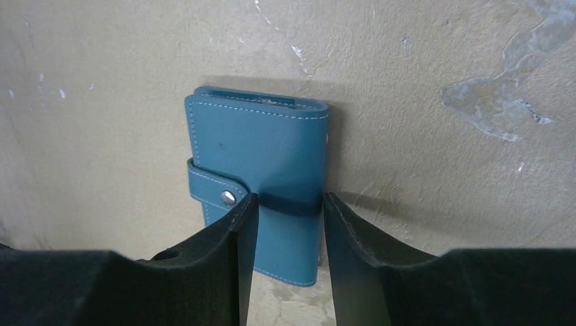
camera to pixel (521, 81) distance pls 10.4 centimeters from the camera.
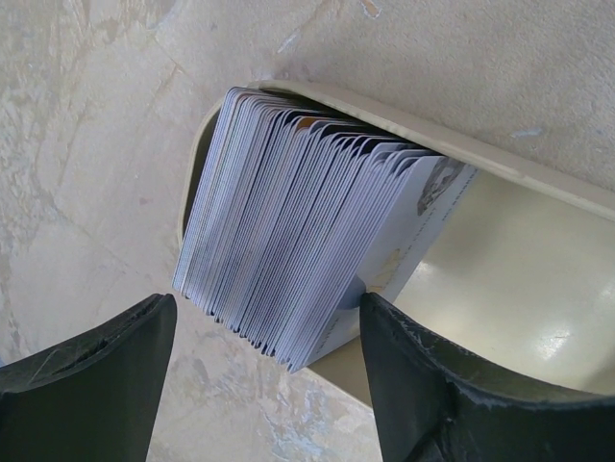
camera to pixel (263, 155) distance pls 12.6 centimeters from the camera.
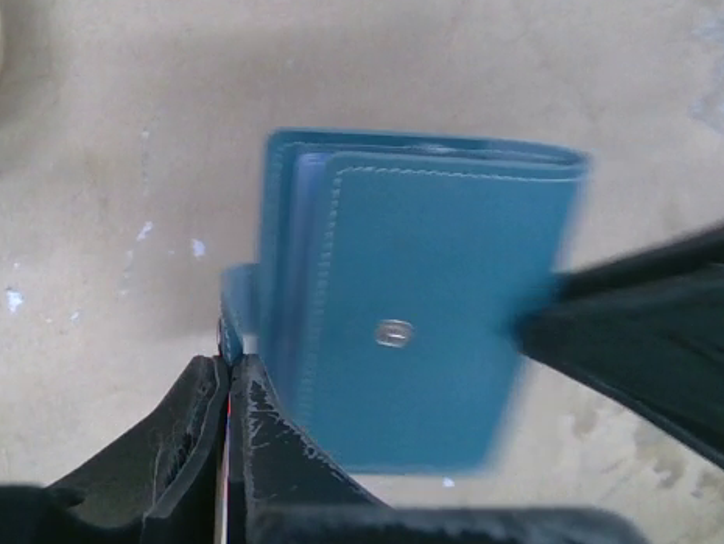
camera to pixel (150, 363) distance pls 25.6 centimeters from the camera.
